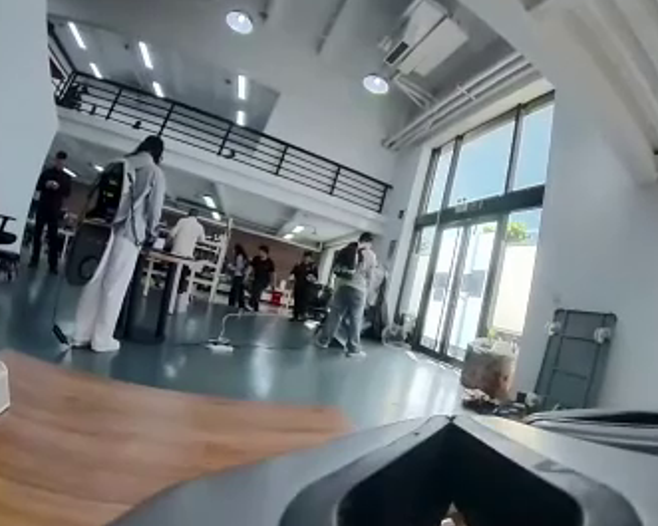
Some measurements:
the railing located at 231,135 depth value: 22.4 feet
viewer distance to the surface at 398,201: 21.7 feet
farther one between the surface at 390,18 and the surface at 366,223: The surface at 366,223
